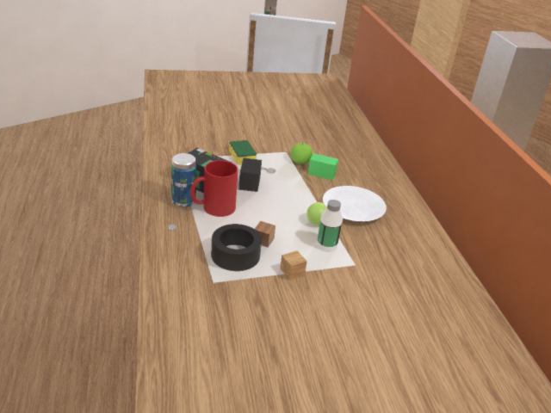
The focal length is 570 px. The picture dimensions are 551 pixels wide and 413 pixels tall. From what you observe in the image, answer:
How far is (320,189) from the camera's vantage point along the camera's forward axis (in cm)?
156.9

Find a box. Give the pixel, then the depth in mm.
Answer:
(250, 175), 1500 mm

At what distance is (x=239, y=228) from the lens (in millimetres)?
1304

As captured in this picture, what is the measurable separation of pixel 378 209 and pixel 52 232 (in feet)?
5.545

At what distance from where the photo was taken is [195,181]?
1.371 meters

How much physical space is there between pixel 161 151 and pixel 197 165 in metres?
0.248

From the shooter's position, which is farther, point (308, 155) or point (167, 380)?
point (308, 155)

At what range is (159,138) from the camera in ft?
5.665

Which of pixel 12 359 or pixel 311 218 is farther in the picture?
pixel 12 359

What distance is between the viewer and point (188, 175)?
4.542 ft

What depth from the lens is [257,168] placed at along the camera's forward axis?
59.92 inches

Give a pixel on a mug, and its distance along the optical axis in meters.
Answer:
(218, 188), 1.372 meters

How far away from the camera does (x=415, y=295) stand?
124.2 cm

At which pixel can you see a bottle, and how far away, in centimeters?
[330, 227], 130.0 centimeters

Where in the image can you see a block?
(266, 232)

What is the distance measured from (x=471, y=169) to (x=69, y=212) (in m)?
1.961

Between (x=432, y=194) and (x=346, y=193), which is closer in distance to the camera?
(x=346, y=193)

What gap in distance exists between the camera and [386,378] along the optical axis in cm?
104.6

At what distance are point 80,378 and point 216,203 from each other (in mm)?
967

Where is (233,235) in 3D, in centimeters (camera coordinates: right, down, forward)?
(-9.5, 6.6, 131.3)

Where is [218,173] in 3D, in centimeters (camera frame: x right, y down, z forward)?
(-14.3, -8.3, 143.7)
